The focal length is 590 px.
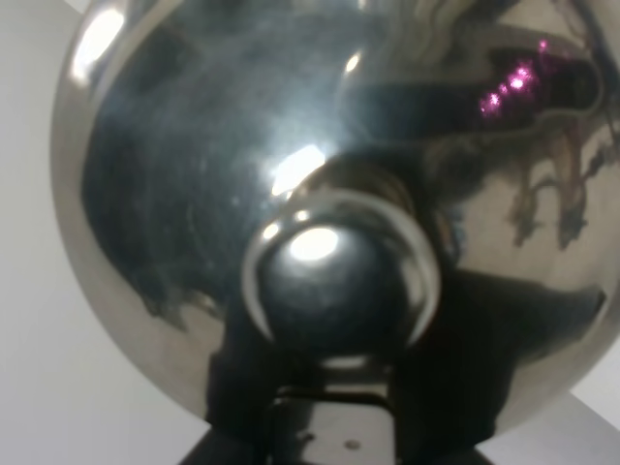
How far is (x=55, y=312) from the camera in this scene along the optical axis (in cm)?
36.5

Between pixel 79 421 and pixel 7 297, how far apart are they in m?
0.09

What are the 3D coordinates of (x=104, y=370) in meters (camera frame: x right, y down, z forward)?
(-0.129, 0.082, 0.361)

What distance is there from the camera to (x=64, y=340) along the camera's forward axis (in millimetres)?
361

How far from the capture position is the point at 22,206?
38.3cm

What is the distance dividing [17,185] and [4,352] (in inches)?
4.27

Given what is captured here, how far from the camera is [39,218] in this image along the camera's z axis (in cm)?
38.2

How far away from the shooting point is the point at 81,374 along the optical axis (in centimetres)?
35.8

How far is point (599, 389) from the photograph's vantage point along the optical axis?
1.088 feet

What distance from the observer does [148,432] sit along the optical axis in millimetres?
357

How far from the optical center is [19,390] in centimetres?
34.8

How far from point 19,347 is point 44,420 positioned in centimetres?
4.6

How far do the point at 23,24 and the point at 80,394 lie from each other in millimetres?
269

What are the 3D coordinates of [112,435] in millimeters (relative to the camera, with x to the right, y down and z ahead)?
(-120, 118, 351)
